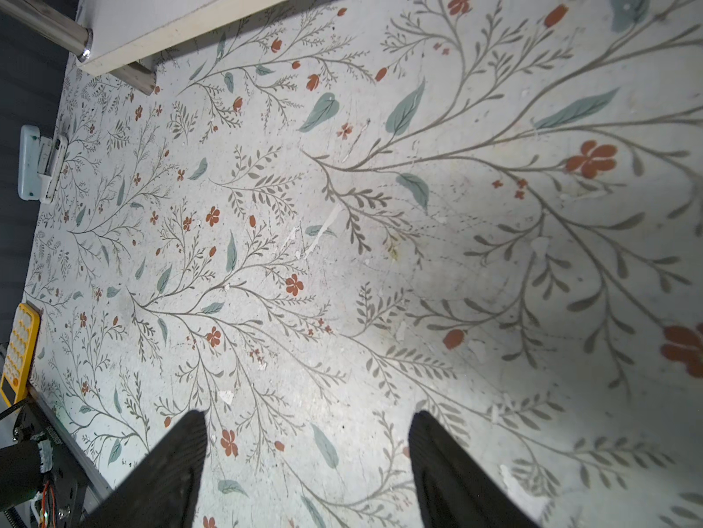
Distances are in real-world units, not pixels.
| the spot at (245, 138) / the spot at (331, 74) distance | 8.4cm |
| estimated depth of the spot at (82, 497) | 28.8cm |
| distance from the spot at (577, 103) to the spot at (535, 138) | 1.9cm |
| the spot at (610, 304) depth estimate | 13.7cm |
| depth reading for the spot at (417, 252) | 16.9cm |
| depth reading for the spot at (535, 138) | 15.2cm |
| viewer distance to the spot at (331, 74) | 20.3cm |
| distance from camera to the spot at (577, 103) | 14.7cm |
